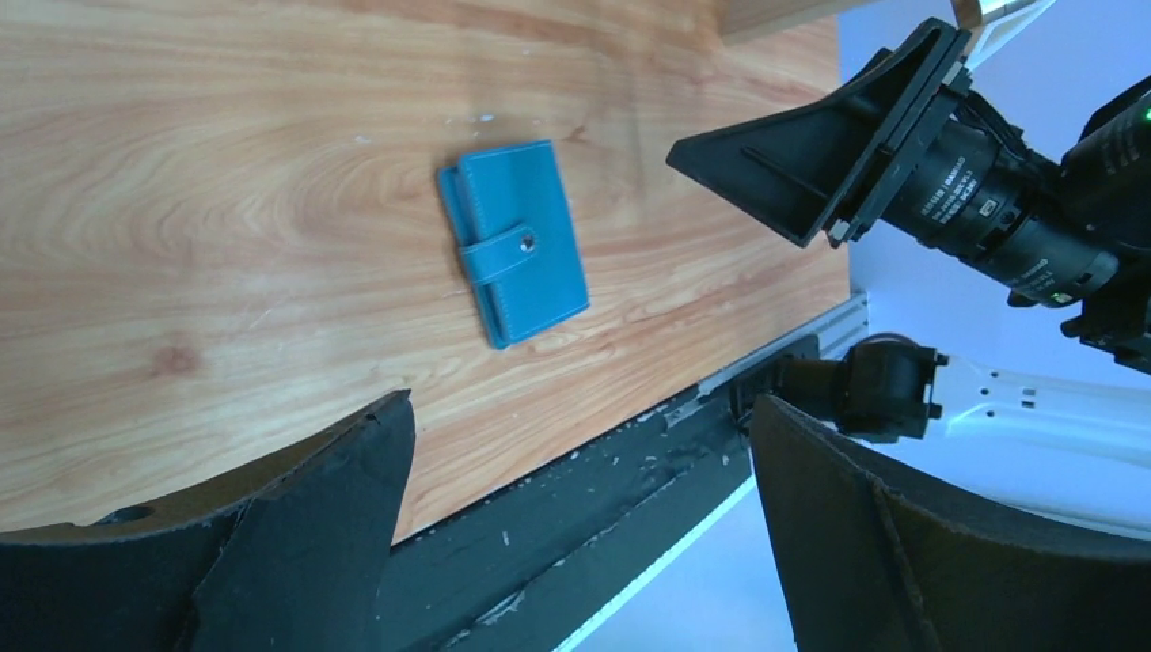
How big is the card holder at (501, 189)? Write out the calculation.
Real size ≈ 10.3 cm
Edge pixels: (491, 151), (542, 330)
Apparent size = √((542 - 491)² + (330 - 151)²) = 186 px
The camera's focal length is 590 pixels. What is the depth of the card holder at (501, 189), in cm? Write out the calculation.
Distance = focal length · real size / apparent size = 590 · 10.3 / 186 = 32.7 cm
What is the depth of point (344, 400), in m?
0.28
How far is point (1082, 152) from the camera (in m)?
0.24
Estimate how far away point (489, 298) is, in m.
0.32
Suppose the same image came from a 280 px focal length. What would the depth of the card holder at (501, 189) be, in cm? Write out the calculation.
Distance = focal length · real size / apparent size = 280 · 10.3 / 186 = 15.5 cm
